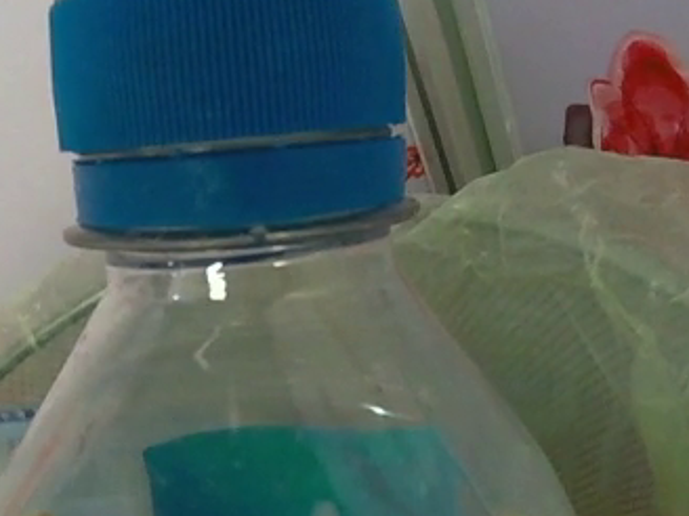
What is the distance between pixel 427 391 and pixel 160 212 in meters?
0.029

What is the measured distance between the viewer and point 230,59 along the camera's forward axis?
0.224 feet

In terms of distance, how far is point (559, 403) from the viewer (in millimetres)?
266

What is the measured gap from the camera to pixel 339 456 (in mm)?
67

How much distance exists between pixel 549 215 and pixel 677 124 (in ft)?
0.370

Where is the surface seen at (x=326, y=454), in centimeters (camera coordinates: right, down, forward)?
(-0.2, 1.6, 6.6)

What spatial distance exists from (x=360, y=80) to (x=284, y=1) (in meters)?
0.010

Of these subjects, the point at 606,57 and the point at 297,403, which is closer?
the point at 297,403

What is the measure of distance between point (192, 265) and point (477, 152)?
0.334 m

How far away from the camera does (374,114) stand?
76 mm

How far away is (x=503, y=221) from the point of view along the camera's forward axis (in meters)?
0.237

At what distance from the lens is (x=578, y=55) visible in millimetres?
330

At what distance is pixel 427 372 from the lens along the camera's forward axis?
0.077 metres

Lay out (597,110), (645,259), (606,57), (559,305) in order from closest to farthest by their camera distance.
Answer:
(645,259)
(559,305)
(606,57)
(597,110)

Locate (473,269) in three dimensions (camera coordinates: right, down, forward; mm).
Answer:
(38, 3, 249)

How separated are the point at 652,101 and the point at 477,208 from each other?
0.373 feet

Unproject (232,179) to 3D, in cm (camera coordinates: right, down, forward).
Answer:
(-1.0, -0.7, 7.1)

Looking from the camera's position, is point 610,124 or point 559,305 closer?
point 559,305

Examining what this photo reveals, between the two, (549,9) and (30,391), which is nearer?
(30,391)

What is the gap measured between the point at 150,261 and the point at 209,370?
1.2cm

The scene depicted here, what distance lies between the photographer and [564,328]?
24.1 centimetres

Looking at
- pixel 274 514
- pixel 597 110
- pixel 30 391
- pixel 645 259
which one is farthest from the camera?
pixel 597 110

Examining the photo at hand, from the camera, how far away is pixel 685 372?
0.659ft
